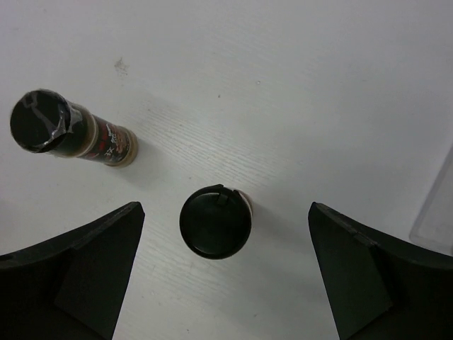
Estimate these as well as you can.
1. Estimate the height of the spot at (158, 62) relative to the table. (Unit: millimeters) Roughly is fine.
~0 millimeters
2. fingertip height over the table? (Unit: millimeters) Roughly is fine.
~108 millimeters
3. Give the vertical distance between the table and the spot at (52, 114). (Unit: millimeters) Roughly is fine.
~104 millimeters
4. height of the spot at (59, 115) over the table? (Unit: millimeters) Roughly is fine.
~104 millimeters
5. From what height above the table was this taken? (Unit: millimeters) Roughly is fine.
~257 millimeters
